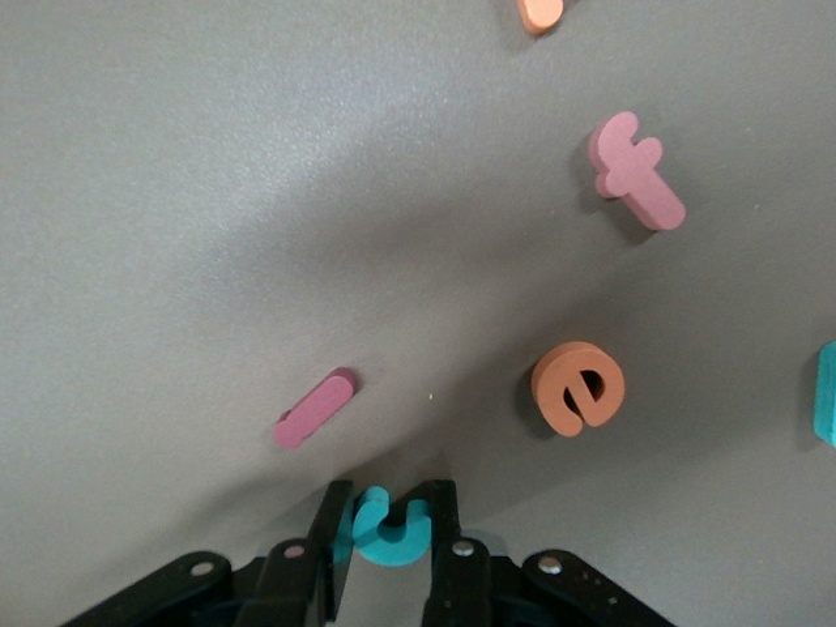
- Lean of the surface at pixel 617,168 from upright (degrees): 88 deg
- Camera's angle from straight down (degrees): 13 deg
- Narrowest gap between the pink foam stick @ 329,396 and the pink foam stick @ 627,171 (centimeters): 8.2 cm
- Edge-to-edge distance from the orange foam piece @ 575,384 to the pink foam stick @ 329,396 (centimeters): 4.9 cm
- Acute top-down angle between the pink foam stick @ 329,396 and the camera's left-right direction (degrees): 43 deg
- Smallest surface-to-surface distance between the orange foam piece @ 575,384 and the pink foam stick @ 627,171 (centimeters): 3.5 cm
